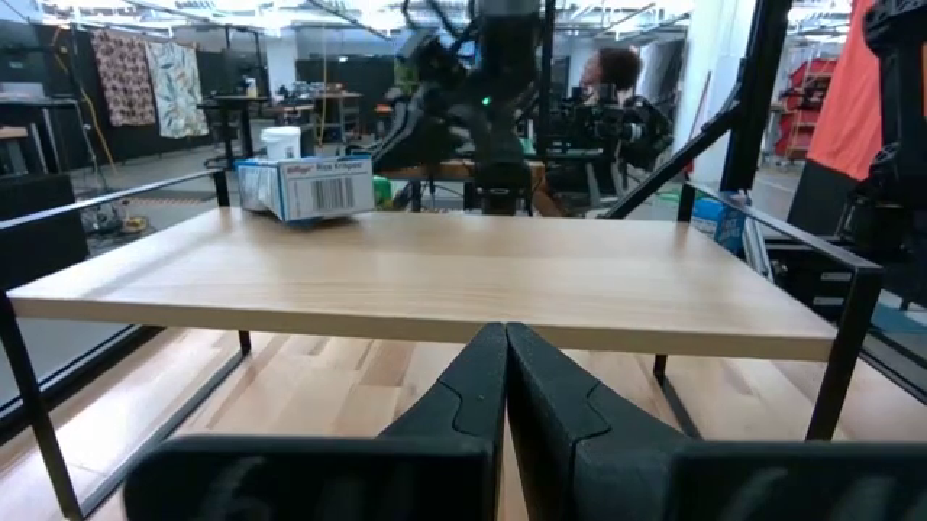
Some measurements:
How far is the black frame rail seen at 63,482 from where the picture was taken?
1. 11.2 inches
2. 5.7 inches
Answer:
1
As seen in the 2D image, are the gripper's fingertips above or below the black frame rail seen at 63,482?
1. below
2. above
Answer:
2
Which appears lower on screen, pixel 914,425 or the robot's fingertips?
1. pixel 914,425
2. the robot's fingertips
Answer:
1
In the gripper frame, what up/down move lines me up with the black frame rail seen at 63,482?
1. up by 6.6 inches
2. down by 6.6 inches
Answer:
2
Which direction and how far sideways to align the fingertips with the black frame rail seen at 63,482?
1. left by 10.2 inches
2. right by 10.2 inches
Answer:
1
